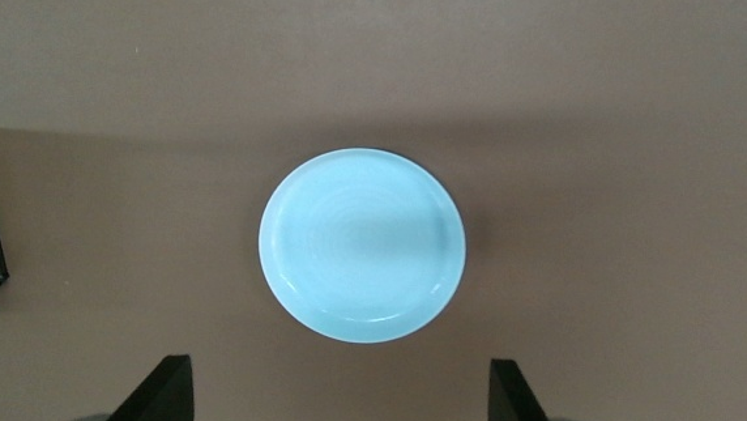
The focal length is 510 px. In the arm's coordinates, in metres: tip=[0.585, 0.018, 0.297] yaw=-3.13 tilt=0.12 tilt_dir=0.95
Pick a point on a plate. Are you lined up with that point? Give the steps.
Plate: at (361, 245)
Where the gripper would land: (388, 183)
Offset right in the picture ~ -0.026 m
Offset up in the picture ~ -0.058 m
Picture right, in the arm's axes = (cos(yaw), sin(yaw)) = (cos(-3.13), sin(-3.13)) = (-1.000, -0.012)
Picture up, in the arm's axes = (-sin(yaw), cos(yaw)) = (0.012, -1.000)
Move = offset right * picture right + offset up * picture up = -0.026 * (-1.000, -0.012) + (-0.058) * (0.012, -1.000) = (0.025, 0.058) m
Goal = tip + move = (0.585, 0.018) + (0.025, 0.058) = (0.610, 0.076) m
Distance to move = sqrt(0.025**2 + 0.058**2) = 0.063 m
Lined up (within 0.02 m)? 0.063 >= 0.02, so no
